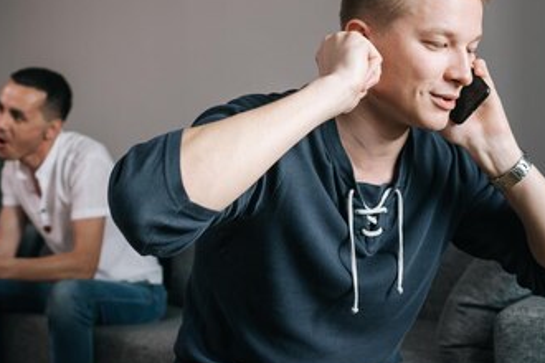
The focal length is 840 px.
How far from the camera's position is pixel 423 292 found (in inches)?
51.0

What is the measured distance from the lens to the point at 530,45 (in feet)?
7.80

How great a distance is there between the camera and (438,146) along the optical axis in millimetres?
1298

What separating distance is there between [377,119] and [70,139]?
1.44 meters

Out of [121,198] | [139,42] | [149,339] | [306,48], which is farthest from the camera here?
[139,42]

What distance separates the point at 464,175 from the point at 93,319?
4.10ft

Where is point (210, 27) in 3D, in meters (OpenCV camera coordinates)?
(-0.23, -0.57, 3.09)

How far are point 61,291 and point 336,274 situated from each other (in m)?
1.20

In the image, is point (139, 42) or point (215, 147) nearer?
point (215, 147)

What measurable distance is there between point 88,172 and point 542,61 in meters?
1.29

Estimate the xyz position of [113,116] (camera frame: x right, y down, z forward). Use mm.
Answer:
(-654, -267, 3425)

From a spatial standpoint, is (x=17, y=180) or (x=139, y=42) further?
(x=139, y=42)

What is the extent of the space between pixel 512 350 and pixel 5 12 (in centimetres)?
300

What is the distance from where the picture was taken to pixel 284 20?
113 inches

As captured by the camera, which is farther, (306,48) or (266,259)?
(306,48)

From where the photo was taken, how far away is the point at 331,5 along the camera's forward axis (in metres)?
2.76

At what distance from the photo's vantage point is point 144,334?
2215mm

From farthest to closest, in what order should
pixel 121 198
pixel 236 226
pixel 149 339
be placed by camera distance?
pixel 149 339, pixel 236 226, pixel 121 198

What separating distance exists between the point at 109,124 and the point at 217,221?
2412 millimetres

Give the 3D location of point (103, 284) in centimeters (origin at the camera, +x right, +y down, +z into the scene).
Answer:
(-45, 28, 225)

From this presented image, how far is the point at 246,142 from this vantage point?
101cm

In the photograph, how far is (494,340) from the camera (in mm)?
1665

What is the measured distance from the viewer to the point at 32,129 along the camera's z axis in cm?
239
